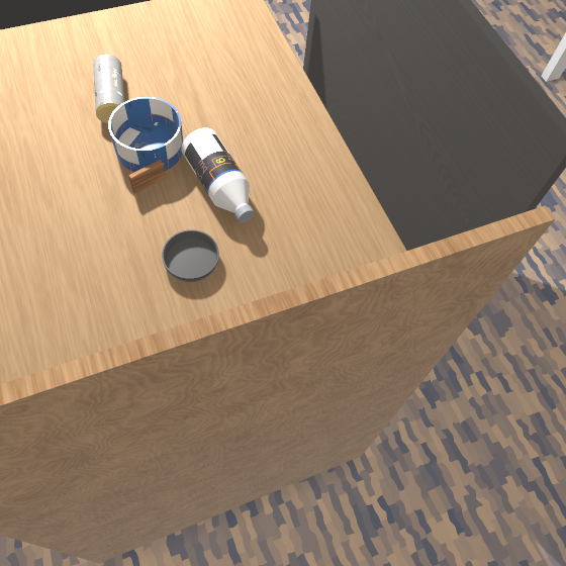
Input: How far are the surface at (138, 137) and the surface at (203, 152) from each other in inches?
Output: 6.4
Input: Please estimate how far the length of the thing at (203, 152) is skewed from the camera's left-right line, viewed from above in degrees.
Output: 60
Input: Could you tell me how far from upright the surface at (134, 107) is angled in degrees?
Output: 0
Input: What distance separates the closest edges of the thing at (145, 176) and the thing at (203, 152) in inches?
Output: 1.7
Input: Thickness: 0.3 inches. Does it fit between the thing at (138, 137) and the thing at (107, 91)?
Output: Yep
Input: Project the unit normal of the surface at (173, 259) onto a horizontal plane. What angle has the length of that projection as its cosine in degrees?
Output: 90
